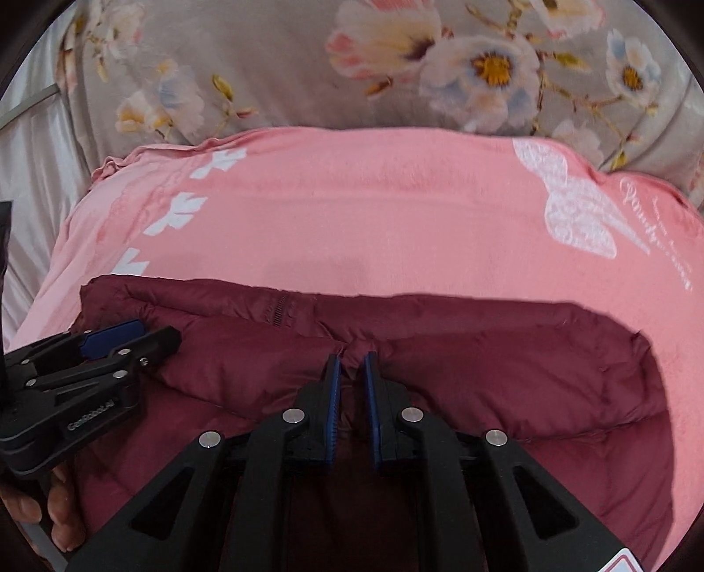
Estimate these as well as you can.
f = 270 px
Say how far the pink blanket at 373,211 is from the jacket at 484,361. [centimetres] about 22.4 centimetres
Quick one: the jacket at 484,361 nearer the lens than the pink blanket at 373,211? yep
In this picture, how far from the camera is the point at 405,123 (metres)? about 0.409 metres
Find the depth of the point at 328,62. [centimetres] about 31.3 centimetres
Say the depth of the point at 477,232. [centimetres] about 25.0 centimetres
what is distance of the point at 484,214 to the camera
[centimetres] about 27.1 centimetres
